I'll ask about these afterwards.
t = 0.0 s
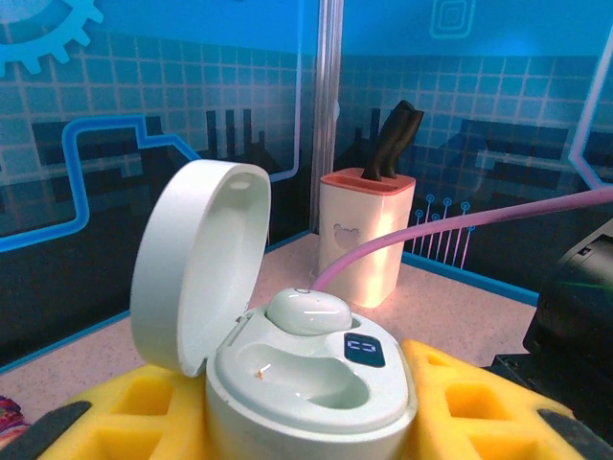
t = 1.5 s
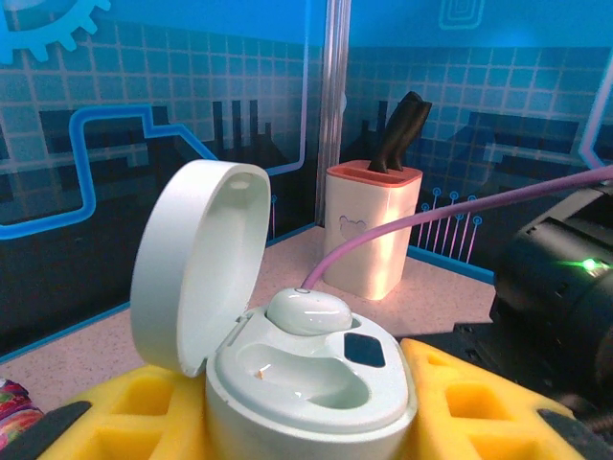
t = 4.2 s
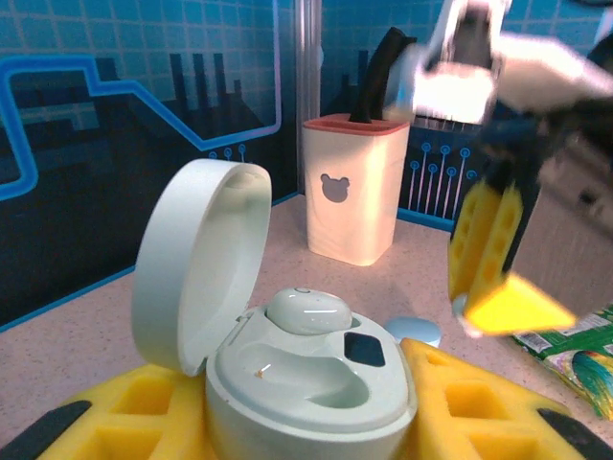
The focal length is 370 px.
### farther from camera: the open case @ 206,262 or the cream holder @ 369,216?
The cream holder.

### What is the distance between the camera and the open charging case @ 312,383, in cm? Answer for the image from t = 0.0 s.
7 centimetres.

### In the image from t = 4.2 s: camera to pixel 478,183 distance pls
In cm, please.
19 centimetres.

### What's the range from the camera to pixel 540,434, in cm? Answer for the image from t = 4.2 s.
5 centimetres.

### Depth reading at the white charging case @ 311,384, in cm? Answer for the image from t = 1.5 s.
7 centimetres.

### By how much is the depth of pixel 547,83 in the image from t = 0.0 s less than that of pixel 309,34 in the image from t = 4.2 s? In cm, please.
14 centimetres.

